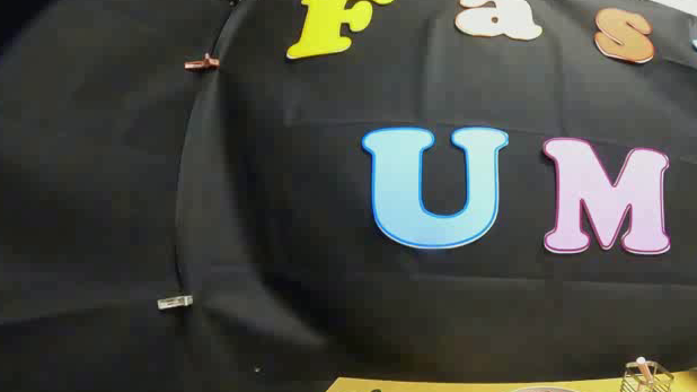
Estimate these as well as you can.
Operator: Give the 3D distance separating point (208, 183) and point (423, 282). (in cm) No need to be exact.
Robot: Somewhere around 60 cm.
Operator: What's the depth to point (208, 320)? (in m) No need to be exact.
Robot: I'd estimate 0.84 m.
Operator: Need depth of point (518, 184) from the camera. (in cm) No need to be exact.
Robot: 75 cm, roughly.
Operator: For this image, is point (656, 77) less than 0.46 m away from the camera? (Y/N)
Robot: N
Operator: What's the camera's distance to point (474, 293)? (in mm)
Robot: The depth is 726 mm.
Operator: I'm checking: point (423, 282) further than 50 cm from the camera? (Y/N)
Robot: Y
